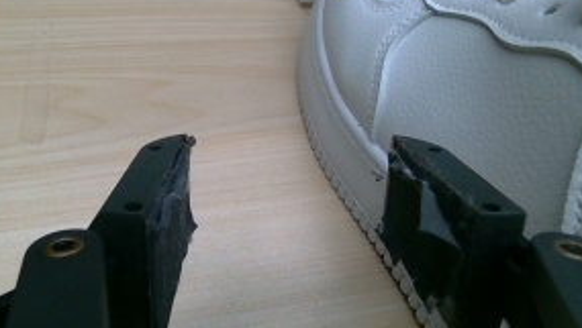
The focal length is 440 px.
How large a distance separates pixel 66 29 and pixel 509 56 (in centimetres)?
19.8

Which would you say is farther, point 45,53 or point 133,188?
point 45,53

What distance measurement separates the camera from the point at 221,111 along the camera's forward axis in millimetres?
192

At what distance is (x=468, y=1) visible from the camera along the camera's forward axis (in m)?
0.137

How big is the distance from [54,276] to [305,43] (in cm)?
16.8

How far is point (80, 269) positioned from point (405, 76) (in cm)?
11.4

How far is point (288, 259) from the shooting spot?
15.1cm

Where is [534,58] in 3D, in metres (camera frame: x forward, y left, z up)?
(0.108, -0.057, 0.025)

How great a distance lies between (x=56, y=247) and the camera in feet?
0.215

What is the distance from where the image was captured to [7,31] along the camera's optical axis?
0.203m

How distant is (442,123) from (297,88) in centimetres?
9.4

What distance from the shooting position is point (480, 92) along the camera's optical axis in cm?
12.1

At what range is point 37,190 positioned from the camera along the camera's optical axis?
150 millimetres

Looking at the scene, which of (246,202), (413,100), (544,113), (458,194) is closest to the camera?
(458,194)

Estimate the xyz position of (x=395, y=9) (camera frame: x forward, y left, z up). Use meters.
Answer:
(0.159, -0.037, 0.055)

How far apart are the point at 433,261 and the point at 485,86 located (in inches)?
2.31

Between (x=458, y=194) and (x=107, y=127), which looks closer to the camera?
(x=458, y=194)

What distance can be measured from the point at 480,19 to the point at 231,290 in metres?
0.109

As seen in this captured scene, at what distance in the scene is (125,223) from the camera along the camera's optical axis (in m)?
0.071

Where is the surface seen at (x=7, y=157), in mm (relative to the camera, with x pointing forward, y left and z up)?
(157, 107, 2)

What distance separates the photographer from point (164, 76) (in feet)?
0.657

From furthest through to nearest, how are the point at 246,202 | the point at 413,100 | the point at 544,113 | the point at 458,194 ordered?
1. the point at 246,202
2. the point at 413,100
3. the point at 544,113
4. the point at 458,194

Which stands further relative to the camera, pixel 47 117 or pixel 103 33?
pixel 103 33
